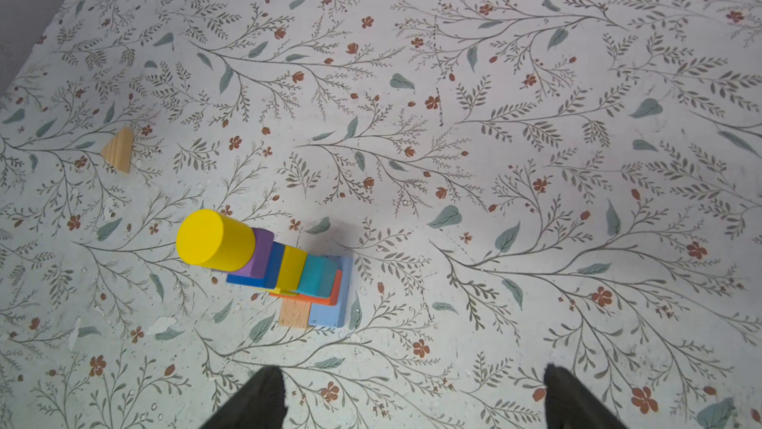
Question: If x were measured rightward from the left edge, which of the yellow cylinder at x=216, y=241 and the image centre would have the higher x, the object or the centre?
(A) the centre (B) the object
Answer: A

Question: Suppose the image is mirrored so that its left and right trade places. Is the purple block at x=254, y=270 then on the left or right side?
(A) right (B) left
Answer: A

